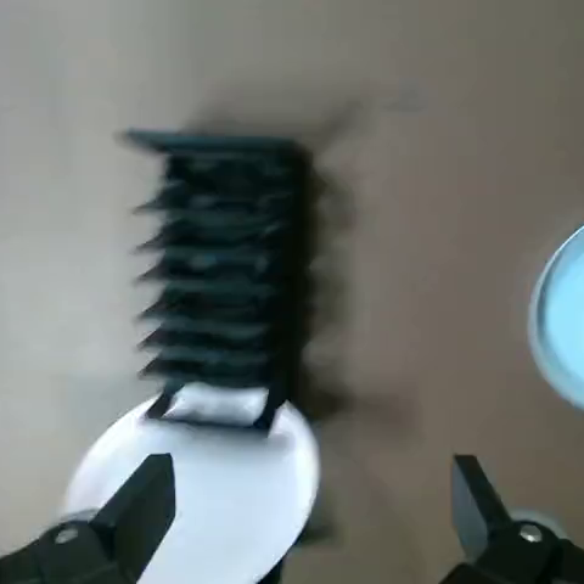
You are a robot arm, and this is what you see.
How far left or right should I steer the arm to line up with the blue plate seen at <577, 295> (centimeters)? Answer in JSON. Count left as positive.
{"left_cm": -21.0}
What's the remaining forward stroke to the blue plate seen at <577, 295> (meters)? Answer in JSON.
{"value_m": 0.254}
